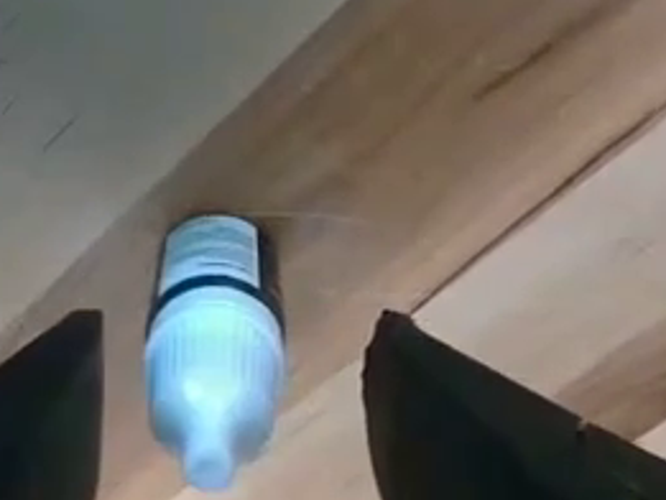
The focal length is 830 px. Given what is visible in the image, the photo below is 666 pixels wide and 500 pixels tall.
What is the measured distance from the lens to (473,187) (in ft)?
0.430

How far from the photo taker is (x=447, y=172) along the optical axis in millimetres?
129

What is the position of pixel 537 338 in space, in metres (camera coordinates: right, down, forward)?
(0.032, 0.014, 0.144)

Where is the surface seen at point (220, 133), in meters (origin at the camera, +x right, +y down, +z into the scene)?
(-0.017, -0.017, 0.123)

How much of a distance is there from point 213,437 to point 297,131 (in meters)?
0.051

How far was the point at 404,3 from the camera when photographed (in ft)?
0.386

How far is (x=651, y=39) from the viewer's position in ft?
0.407

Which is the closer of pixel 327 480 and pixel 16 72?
pixel 16 72

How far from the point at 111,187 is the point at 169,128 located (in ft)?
0.044

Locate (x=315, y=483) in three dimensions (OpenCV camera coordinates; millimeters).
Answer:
(-4, 42, 153)

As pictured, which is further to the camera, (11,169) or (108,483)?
(108,483)

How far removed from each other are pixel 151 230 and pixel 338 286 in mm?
31

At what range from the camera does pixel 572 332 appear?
0.473 feet

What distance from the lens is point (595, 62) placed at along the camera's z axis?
4.91 inches

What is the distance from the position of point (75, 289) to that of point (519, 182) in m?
0.072

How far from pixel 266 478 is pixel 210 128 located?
0.219 feet

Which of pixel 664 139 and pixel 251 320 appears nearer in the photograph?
pixel 251 320

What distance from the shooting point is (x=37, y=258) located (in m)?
0.129

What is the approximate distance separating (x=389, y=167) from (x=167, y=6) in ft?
0.134

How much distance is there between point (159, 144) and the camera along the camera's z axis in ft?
0.402

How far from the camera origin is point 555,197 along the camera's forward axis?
0.437 feet
